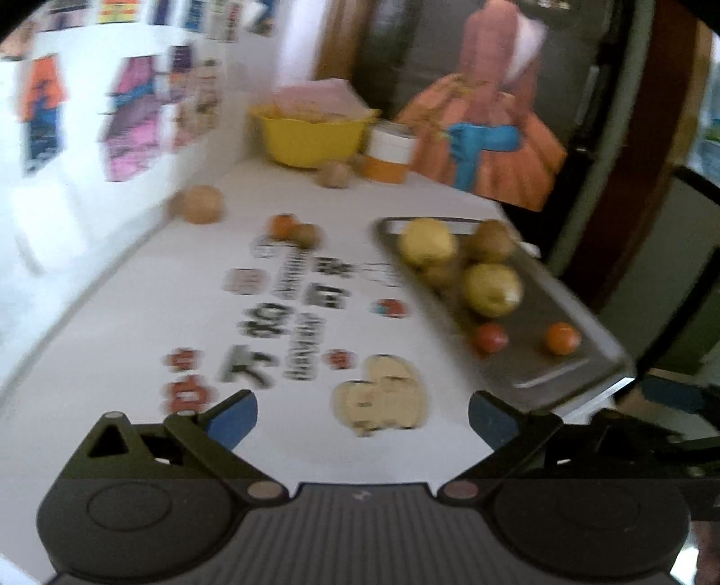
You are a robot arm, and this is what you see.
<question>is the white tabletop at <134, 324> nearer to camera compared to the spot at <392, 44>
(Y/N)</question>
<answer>Y.</answer>
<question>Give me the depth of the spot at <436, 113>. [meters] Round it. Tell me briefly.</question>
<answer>The spot at <436, 113> is at a depth of 0.78 m.</answer>
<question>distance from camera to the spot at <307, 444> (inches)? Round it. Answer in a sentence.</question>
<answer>Looking through the camera, the spot at <307, 444> is about 7 in away.</answer>
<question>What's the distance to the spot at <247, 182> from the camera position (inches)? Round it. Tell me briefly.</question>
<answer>The depth of the spot at <247, 182> is 17 in.</answer>
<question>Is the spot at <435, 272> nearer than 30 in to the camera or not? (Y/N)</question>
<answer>Y.</answer>
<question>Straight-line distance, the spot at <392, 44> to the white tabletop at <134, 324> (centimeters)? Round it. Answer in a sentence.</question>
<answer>The actual distance between the spot at <392, 44> and the white tabletop at <134, 324> is close to 85 cm.</answer>
